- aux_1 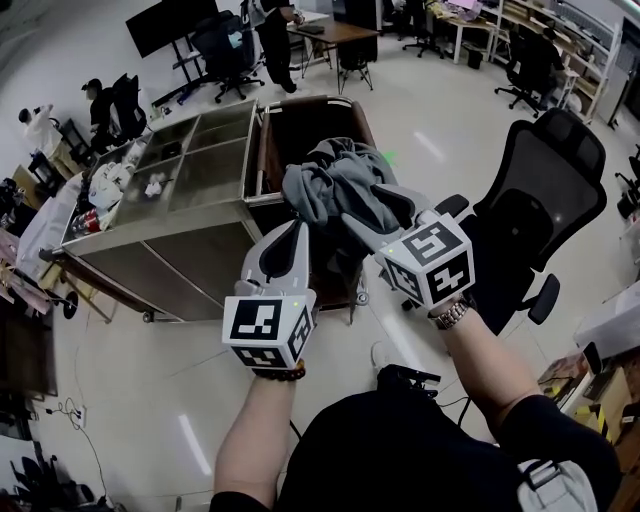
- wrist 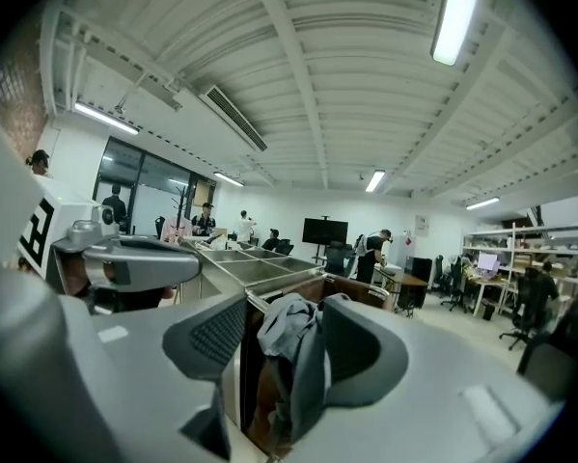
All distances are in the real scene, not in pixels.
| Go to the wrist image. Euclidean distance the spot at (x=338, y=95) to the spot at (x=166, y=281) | 8.5 feet |
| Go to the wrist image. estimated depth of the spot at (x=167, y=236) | 8.2 feet |
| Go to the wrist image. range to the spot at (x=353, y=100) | 5.2 feet |
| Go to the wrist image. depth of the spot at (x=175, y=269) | 0.3 feet |
